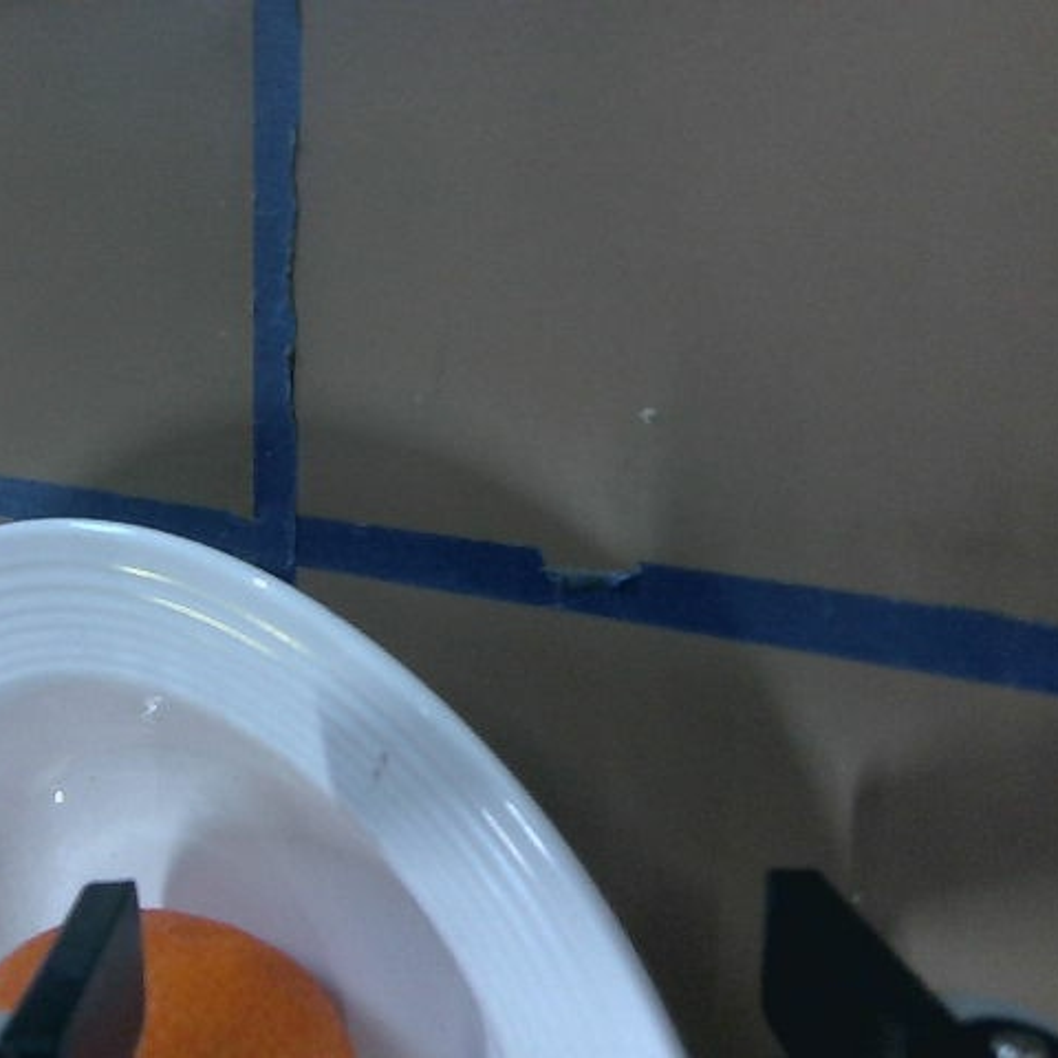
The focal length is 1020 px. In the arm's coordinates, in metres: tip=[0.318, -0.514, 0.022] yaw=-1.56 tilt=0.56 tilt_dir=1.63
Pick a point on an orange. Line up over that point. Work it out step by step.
Orange: pixel (225, 997)
Spot straight below the gripper: (448, 905)
Error right in the picture ≈ -0.040 m
Error up in the picture ≈ -0.024 m
Picture right, in the arm's axes = (cos(yaw), sin(yaw)) = (cos(-1.56), sin(-1.56)) = (0.011, -1.000)
Picture up, in the arm's axes = (-sin(yaw), cos(yaw)) = (1.000, 0.011)
Move = error right × picture right + error up × picture up = -0.040 × (0.011, -1.000) + (-0.024) × (1.000, 0.011) = (-0.024, 0.040) m
New position = tip + move = (0.318, -0.514) + (-0.024, 0.040) = (0.294, -0.474) m
Length of the move = √((-0.024)² + 0.040²) = 0.047 m
Already lined up (within 0.02 m)? 0.047 ≥ 0.02, so no
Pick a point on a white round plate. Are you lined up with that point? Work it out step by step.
White round plate: pixel (65, 706)
Spot straight below the gripper: (448, 905)
Error right in the picture ≈ -0.085 m
Error up in the picture ≈ 0.020 m
Picture right, in the arm's axes = (cos(yaw), sin(yaw)) = (cos(-1.56), sin(-1.56)) = (0.011, -1.000)
Picture up, in the arm's axes = (-sin(yaw), cos(yaw)) = (1.000, 0.011)
Move = error right × picture right + error up × picture up = -0.085 × (0.011, -1.000) + 0.020 × (1.000, 0.011) = (0.019, 0.085) m
New position = tip + move = (0.318, -0.514) + (0.019, 0.085) = (0.337, -0.429) m
Length of the move = √(0.019² + 0.085²) = 0.087 m
Lined up (within 0.02 m)? 0.087 ≥ 0.02, so no
